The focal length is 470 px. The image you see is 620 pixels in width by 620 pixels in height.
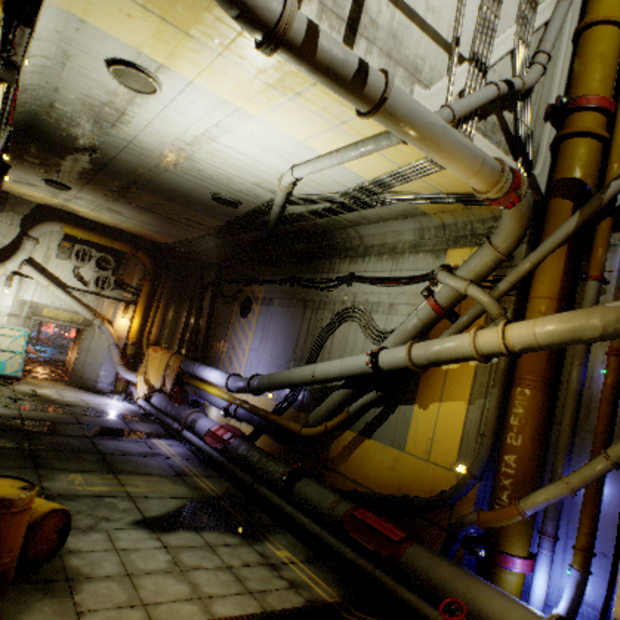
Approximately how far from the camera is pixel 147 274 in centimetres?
2213

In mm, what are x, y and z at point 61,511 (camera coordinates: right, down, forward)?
(-3273, 2668, 6404)

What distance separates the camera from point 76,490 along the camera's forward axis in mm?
9158

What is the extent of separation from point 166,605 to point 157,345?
1703cm

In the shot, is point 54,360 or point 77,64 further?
point 54,360

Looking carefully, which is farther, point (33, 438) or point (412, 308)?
point (33, 438)

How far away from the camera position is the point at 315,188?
10.7m

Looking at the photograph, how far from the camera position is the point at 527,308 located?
8.20m

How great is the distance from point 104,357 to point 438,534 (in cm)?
1723

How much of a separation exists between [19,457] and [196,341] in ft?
34.1

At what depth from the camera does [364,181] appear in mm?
9595

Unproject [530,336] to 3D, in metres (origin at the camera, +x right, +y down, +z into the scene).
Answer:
(3.31, 0.40, 6.92)

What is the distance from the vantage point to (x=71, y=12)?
6.57 m

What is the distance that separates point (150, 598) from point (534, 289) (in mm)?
7481

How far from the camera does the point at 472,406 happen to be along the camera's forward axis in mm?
8800

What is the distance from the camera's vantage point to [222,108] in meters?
8.12

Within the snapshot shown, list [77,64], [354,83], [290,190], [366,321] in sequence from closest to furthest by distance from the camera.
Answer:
[354,83]
[77,64]
[290,190]
[366,321]

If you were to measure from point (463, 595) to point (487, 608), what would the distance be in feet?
1.28

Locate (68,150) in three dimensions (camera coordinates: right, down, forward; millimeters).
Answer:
(-6054, -4024, 12368)

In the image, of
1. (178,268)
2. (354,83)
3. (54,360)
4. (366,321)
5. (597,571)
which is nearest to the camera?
(354,83)

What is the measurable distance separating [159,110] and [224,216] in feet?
20.7

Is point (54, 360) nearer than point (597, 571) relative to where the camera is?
No

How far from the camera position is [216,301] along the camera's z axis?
20.2 m
